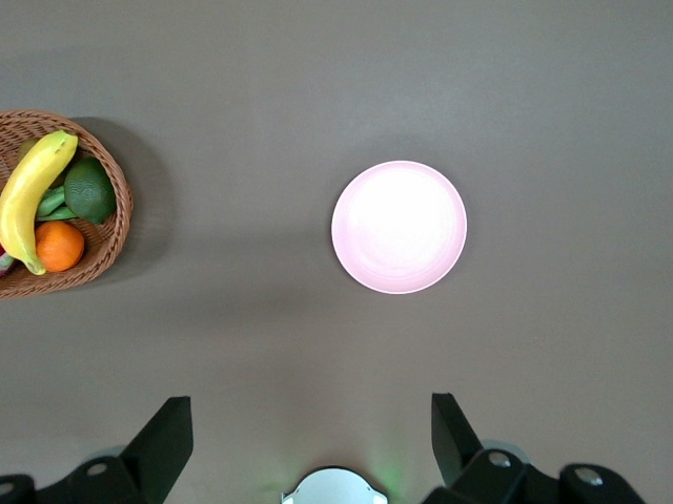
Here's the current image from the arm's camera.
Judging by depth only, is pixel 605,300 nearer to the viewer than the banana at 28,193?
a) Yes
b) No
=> b) No
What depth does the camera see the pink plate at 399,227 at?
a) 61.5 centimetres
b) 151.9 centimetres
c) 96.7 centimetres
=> a) 61.5 centimetres
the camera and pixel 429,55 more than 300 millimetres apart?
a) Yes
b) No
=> a) Yes
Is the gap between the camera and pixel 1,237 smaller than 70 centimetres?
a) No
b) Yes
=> b) Yes
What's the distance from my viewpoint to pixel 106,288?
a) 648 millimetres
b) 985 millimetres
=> a) 648 millimetres
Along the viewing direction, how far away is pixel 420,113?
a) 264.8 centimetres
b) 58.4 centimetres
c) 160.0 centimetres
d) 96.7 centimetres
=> b) 58.4 centimetres
